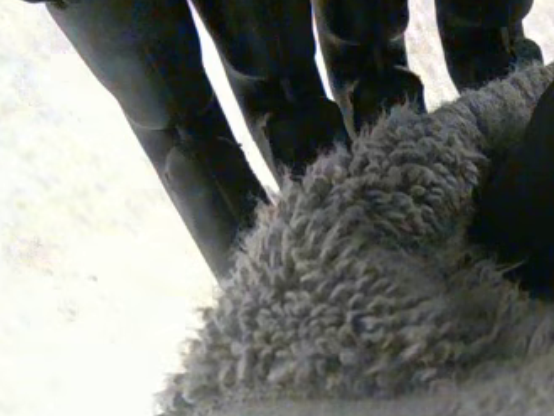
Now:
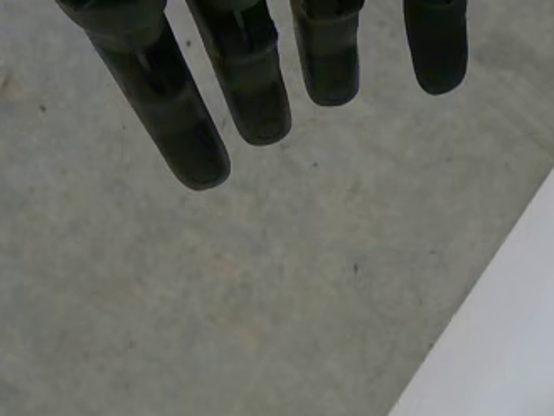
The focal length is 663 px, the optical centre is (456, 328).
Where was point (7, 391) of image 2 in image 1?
out of view
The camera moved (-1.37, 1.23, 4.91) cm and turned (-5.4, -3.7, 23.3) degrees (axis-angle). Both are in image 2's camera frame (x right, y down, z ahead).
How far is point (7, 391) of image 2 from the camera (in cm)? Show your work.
Same point in image 1: out of view, so can't triangulate
Depth by eye ≈ 53.2 cm
